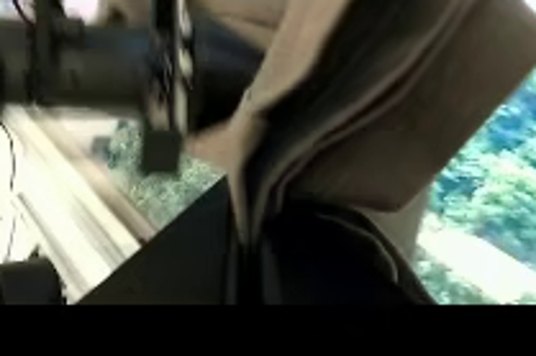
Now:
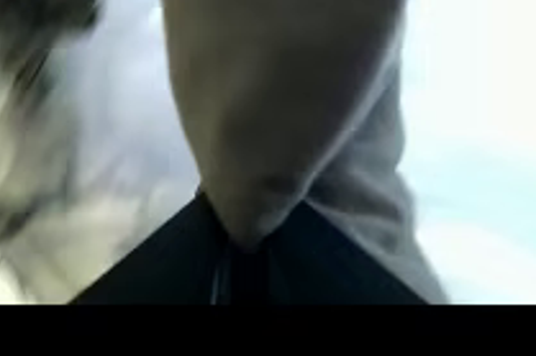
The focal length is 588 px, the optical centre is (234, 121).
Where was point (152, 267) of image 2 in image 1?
on the gripper
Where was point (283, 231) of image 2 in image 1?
on the gripper
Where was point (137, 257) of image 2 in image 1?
on the gripper
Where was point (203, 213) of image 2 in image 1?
on the gripper
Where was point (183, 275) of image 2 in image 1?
on the gripper
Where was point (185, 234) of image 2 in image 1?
on the gripper
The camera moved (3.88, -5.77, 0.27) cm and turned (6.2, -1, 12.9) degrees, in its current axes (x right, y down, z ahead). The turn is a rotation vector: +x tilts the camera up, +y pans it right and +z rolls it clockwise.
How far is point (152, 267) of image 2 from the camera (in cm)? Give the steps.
Match in image 1: it moves with the camera, so can't triangulate
Depth ≈ 11.0 cm
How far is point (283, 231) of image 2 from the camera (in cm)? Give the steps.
Match in image 1: it moves with the camera, so can't triangulate
Depth ≈ 12.6 cm
